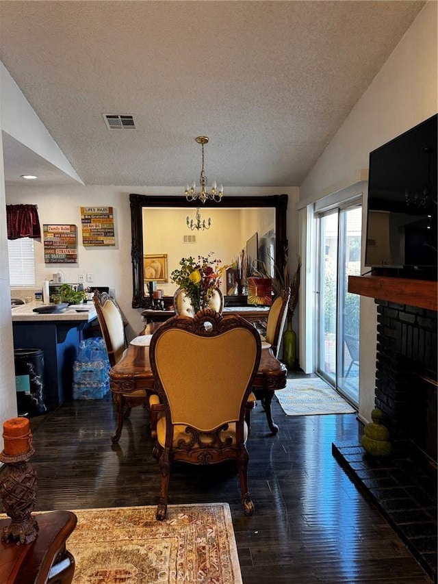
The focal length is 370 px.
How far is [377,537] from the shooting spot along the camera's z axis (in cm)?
182

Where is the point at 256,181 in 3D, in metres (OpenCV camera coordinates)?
(0.48, -1.40, 4.64)

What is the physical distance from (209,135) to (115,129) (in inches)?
35.2

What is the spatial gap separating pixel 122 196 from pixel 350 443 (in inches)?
150

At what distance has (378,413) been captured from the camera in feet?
8.14

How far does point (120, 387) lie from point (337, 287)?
2603 millimetres

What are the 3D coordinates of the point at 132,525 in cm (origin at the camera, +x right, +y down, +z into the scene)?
(-45, 121, 190)

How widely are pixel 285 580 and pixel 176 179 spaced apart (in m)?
4.05

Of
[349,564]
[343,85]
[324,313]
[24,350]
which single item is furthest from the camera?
[324,313]

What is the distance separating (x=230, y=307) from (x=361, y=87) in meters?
2.83

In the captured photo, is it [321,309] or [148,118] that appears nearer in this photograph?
[148,118]

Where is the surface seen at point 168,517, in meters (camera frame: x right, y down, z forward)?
(-0.27, 1.20, 1.96)

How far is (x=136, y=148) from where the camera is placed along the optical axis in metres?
3.82

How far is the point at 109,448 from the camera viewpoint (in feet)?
8.91

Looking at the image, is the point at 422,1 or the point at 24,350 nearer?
the point at 422,1

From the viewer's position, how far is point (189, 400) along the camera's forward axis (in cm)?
187

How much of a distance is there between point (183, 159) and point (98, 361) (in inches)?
93.3

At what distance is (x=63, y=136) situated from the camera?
3.58 meters

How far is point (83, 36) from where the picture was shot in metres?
2.44

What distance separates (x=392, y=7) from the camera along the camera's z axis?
87.1 inches

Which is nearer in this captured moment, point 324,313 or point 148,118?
point 148,118

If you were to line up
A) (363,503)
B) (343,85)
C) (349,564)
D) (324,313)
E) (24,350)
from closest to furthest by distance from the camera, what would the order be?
(349,564)
(363,503)
(343,85)
(24,350)
(324,313)

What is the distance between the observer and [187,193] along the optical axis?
374 cm
